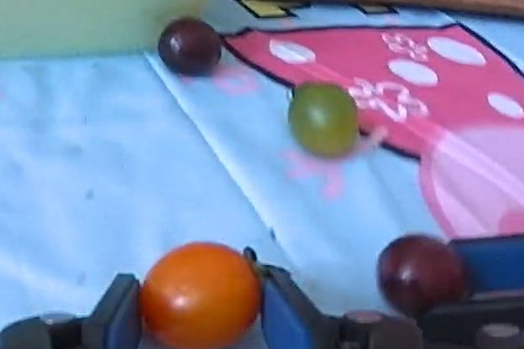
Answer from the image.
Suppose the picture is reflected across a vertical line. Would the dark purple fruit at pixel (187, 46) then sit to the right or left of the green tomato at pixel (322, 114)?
right
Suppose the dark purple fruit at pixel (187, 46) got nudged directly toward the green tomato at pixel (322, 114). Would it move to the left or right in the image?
right
